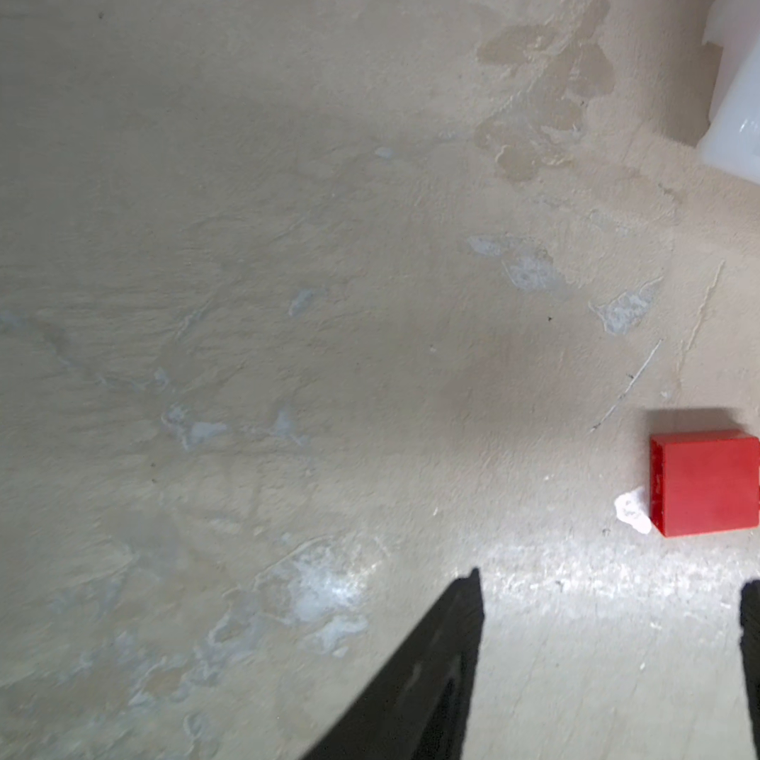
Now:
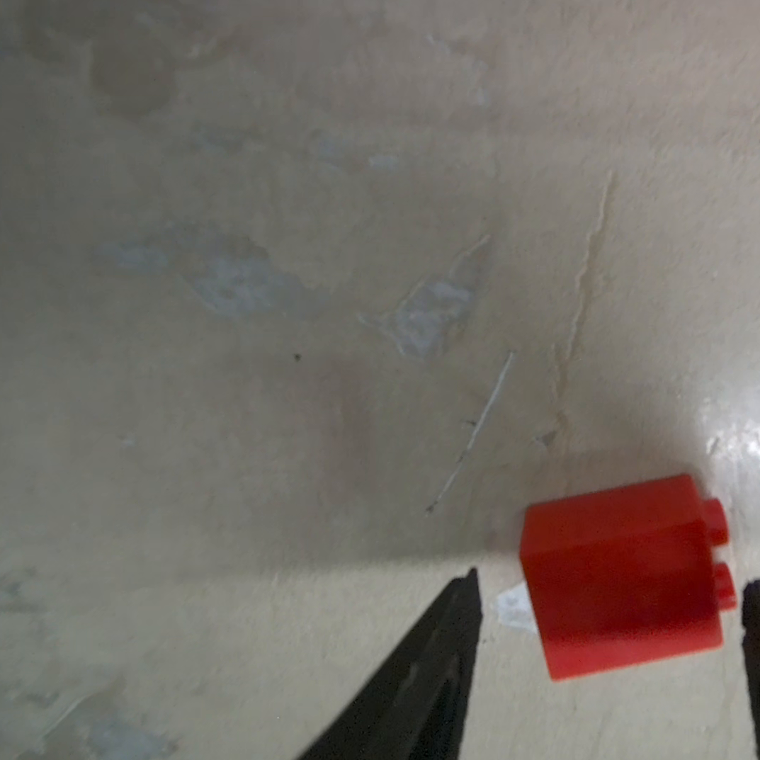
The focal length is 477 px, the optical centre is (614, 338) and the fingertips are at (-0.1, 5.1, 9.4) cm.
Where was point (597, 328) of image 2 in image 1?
[704, 336]
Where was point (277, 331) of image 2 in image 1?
[543, 302]
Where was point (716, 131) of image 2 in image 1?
out of view
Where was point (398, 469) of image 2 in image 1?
[584, 397]
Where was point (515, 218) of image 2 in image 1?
[676, 272]
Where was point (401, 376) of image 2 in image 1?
[601, 341]
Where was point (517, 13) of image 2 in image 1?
[695, 184]
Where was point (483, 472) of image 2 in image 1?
[630, 408]
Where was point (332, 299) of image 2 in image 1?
[577, 291]
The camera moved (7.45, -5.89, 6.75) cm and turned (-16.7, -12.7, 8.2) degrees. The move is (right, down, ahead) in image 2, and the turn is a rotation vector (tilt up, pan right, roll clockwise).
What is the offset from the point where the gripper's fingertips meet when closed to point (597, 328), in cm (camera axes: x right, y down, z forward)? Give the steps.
Match in image 1: (704, 336)
Lens distortion: small
Without the rotation = (704, 336) rotated by (16.7, 12.7, -8.2) degrees = (816, 164)
Shift in x = 816 − 597 = 219 px
Pixels from centre = 816 − 614 = 202 px
Depth = (focal length × move right − pixels from centre × move ahead) / shift = (477 × 7.45 − 202 × 6.75) / 219 = (3553.65 − 1363.5) / 219 = 2190.15 / 219 = 10.0 cm
Right of the camera = (x − centre x) × depth / focal length = (597 − 614) × 10.0 / 477 = -0.4 cm
Down from the camera = (y − centre y) × depth / focal length = (328 − 338) × 10.0 / 477 = -0.2 cm
From the fingertips = (right, down, depth) − fingertips = (-0.4, -0.2, 10.0) − (-0.1, 5.1, 9.4) = (-0.3, -5.3, 0.6) cm
Between the fingers? no
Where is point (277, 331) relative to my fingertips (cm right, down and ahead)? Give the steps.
Match in image 1: (543, 302)
Lens distortion: small
Without the rotation = (543, 302) rotated by (16.7, 12.7, -8.2) degrees = (633, 159)
Shift in x = 633 − 277 = 356 px
Pixels from centre = 633 − 614 = 19 px
Depth = (focal length × move right − pixels from centre × move ahead) / shift = (477 × 7.45 − 19 × 6.75) / 356 = (3553.65 − 128.25) / 356 = 3425.4 / 356 = 9.6 cm
Right of the camera = (x − centre x) × depth / focal length = (277 − 614) × 9.6 / 477 = -6.8 cm
Down from the camera = (y − centre y) × depth / focal length = (331 − 338) × 9.6 / 477 = -0.1 cm
From the fingertips = (right, down, depth) − fingertips = (-6.8, -0.1, 9.6) − (-0.1, 5.1, 9.4) = (-6.7, -5.2, 0.2) cm
Between the fingers? no
